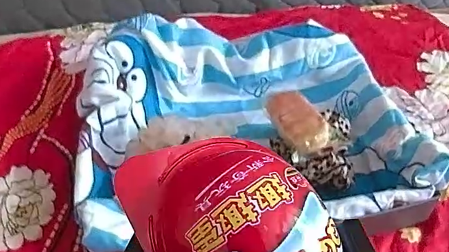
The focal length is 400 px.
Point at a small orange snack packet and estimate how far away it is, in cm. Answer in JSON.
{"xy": [298, 121], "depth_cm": 36.5}
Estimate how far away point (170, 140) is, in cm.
31.7
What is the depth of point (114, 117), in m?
0.339
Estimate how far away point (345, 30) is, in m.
0.574
